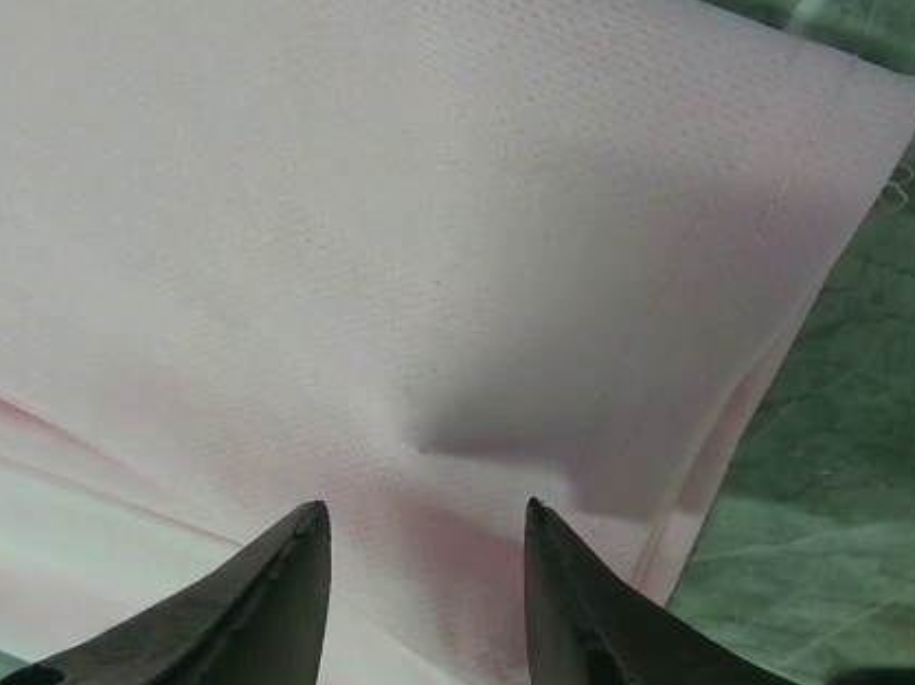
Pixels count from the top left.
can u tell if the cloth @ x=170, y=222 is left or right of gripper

left

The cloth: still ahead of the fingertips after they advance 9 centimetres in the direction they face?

no

